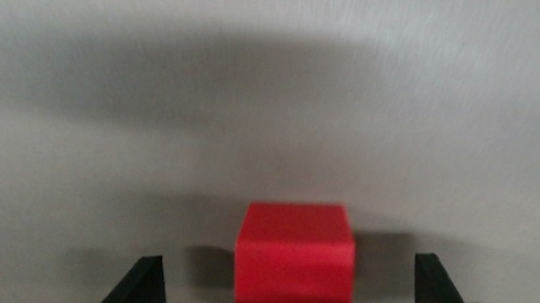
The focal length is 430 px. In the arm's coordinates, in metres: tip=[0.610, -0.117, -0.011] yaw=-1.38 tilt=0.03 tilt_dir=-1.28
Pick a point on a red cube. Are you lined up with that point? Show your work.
Red cube: at (294, 255)
Spot straight below the gripper: (289, 262)
Error right in the picture ≈ 0.003 m
Error up in the picture ≈ 0.021 m
Picture right, in the arm's axes = (cos(yaw), sin(yaw)) = (cos(-1.38), sin(-1.38)) = (0.190, -0.982)
Picture up, in the arm's axes = (-sin(yaw), cos(yaw)) = (0.982, 0.190)
Move = error right × picture right + error up × picture up = 0.003 × (0.190, -0.982) + 0.021 × (0.982, 0.190) = (0.021, 0.001) m
New position = tip + move = (0.610, -0.117) + (0.021, 0.001) = (0.631, -0.116) m
Length of the move = √(0.021² + 0.001²) = 0.021 m
Lined up (within 0.02 m)? 0.021 ≥ 0.02, so no
